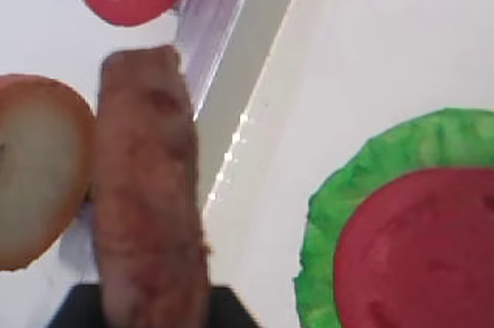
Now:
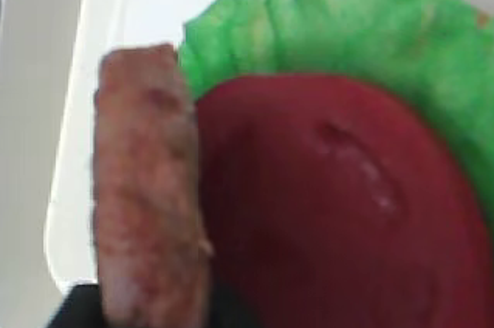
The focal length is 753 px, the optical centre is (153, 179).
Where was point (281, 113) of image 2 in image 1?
[457, 190]
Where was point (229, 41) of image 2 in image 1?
[405, 150]
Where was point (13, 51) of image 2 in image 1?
hidden
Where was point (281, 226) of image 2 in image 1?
[453, 258]
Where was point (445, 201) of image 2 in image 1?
out of view
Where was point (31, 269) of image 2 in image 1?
hidden
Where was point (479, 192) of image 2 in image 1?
out of view
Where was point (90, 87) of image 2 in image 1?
[235, 185]
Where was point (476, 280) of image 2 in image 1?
out of view
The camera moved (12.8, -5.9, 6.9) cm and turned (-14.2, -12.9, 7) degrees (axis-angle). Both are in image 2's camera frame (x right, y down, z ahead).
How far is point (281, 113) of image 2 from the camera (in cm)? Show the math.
Match in image 1: (457, 190)
Lens distortion: small
Without the rotation = (457, 190) rotated by (14.2, 12.9, -7) degrees = (681, -68)
Parallax in x = 681 - 281 = 400 px
Pixels from centre = 681 - 153 = 528 px
Depth = (focal length × move right - pixels from centre × move ahead) / parallax = (753 × 12.8 - 528 × 6.9) / 400 = (9638.4 - 3643.2) / 400 = 5995.2 / 400 = 15.0 cm
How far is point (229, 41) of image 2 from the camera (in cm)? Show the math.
Match in image 1: (405, 150)
Lens distortion: small
Without the rotation = (405, 150) rotated by (14.2, 12.9, -7) degrees = (613, -106)
Parallax in x = 613 - 229 = 384 px
Pixels from centre = 613 - 153 = 460 px
Depth = (focal length × move right - pixels from centre × move ahead) / parallax = (753 × 12.8 - 460 × 6.9) / 384 = (9638.4 - 3174) / 384 = 6464.4 / 384 = 16.8 cm
